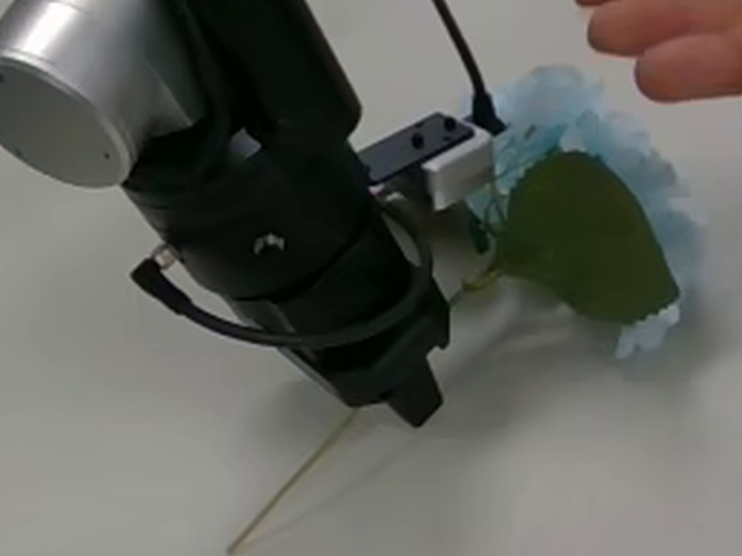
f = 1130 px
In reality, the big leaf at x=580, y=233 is 9 centimetres wide.
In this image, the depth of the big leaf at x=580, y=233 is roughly 52 centimetres.
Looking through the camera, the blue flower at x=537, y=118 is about 57 centimetres away.
